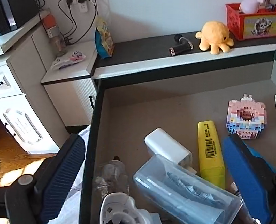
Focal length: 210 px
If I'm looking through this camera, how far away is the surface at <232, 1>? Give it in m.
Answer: 1.063 meters
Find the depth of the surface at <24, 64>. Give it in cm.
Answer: 90.8 centimeters
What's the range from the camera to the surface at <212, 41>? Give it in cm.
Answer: 96.1 centimeters
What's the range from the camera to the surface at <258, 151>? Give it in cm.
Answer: 21.6 centimeters
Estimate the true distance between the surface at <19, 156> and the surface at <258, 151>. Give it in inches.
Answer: 56.4 inches
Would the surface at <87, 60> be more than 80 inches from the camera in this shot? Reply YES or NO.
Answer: NO
